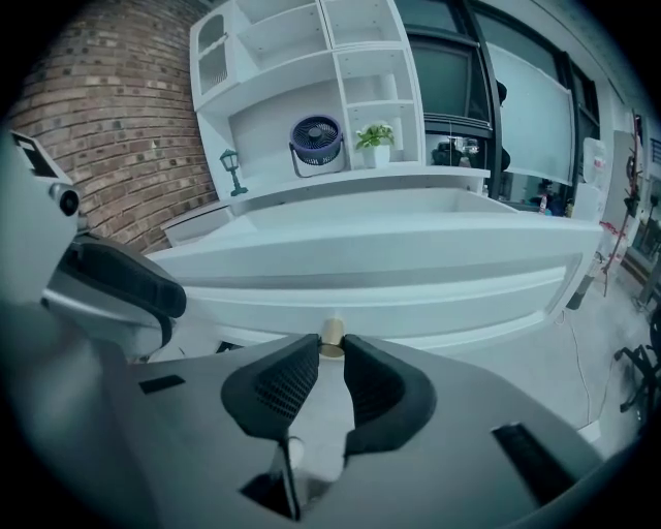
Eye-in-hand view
Give the depth of the small brass knob relative to the camera. It may not be in the frame, in which case answer "unknown".
=> The small brass knob lies at roughly 114 mm from the camera.
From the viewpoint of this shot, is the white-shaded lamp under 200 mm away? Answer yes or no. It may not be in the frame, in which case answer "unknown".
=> unknown
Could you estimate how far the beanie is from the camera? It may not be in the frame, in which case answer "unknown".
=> unknown
what depth is the spot at (x=211, y=285) at
=> The camera depth at the spot at (x=211, y=285) is 142 mm.
